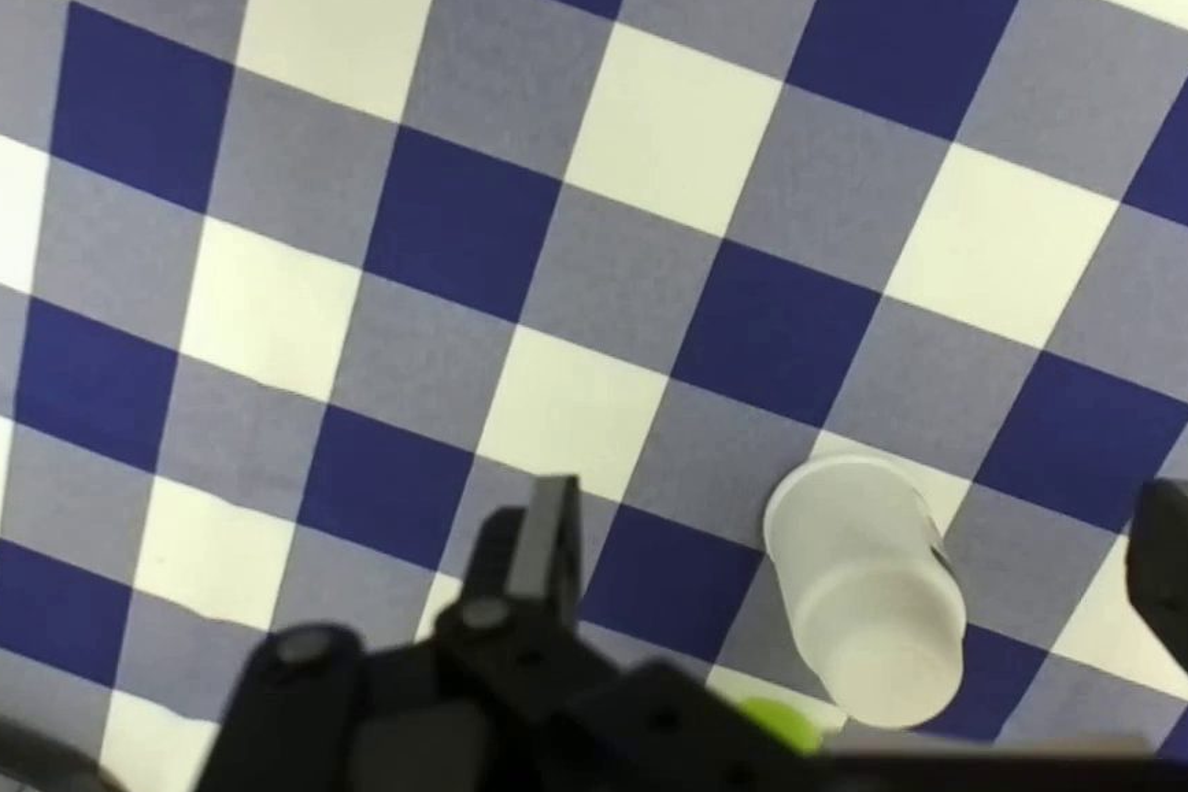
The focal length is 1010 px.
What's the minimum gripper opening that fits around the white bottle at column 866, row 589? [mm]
39 millimetres

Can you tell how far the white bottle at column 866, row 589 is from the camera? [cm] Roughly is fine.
22 centimetres

